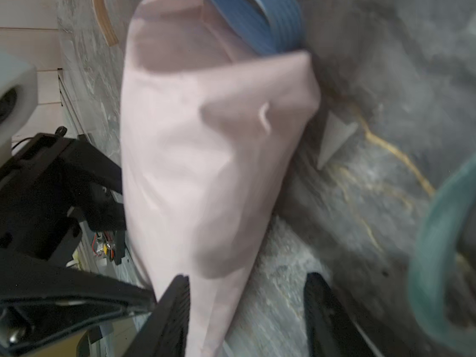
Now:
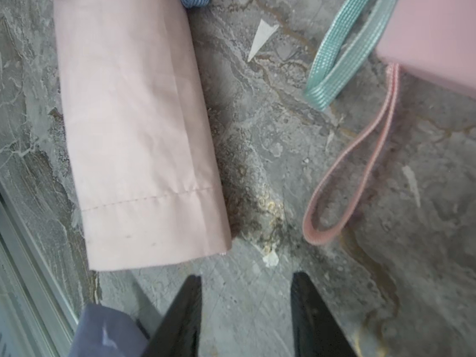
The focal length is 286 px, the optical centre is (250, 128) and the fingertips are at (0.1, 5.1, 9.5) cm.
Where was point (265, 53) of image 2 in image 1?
[341, 163]
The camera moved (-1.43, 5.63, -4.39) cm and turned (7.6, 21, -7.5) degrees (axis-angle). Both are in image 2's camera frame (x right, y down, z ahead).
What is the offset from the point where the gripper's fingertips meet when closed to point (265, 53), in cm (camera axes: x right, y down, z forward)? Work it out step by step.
In image 1: (341, 163)
Lens distortion: small
Corrected for the turn = (341, 163) rotated by (-7.6, -21, 7.5) degrees = (227, 205)
Shift in y = 205 - 53 = 152 px
Pixels from centre = 205 - 128 = 77 px
Depth = (focal length * move down - pixels from centre * move ahead) / shift = (286 * 5.63 - 77 * (-4.39)) / 152 = (1610.18 - (-338.03)) / 152 = 1948.21 / 152 = 12.8 cm
Right of the camera ~ 0.7 cm
Down from the camera ~ -3.1 cm
Offset = (right, down, depth) - fingertips = (0.7, -3.1, 12.8) - (0.1, 5.1, 9.5) = (0.6, -8.2, 3.3) cm
Would closing now pinch that exact spot? no
